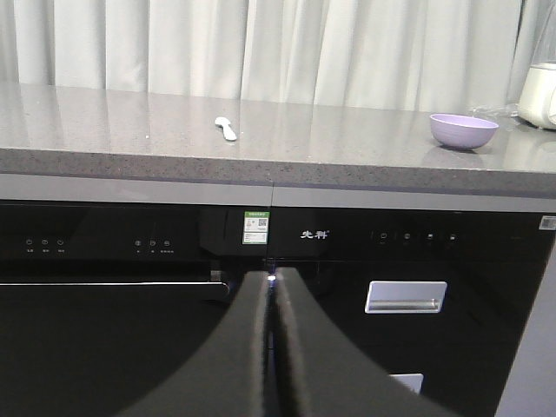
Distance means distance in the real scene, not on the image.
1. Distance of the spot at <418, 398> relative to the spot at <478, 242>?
I'd say 34.2 in.
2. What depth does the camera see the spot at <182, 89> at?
That's 50.0 in.
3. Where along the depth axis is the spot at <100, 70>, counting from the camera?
Close to 48.1 in.
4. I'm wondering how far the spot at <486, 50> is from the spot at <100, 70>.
Looks like 46.0 in.
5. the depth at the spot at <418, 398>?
Somewhere near 2.5 in.
